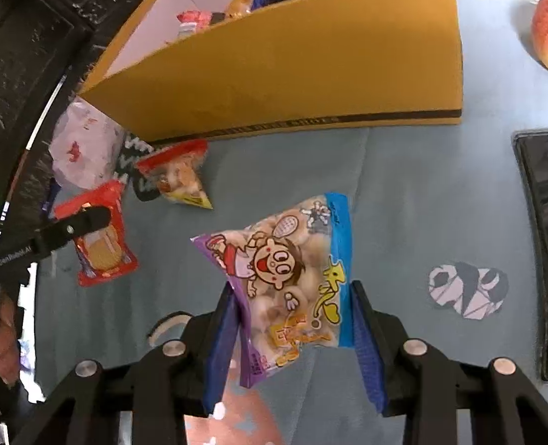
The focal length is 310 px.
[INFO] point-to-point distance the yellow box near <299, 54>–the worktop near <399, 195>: 10.9 centimeters
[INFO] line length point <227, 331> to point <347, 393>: 11.8 centimeters
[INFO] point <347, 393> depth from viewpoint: 16.6 centimeters
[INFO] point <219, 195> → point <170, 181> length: 4.5 centimeters
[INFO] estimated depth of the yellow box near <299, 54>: 15.8 centimeters
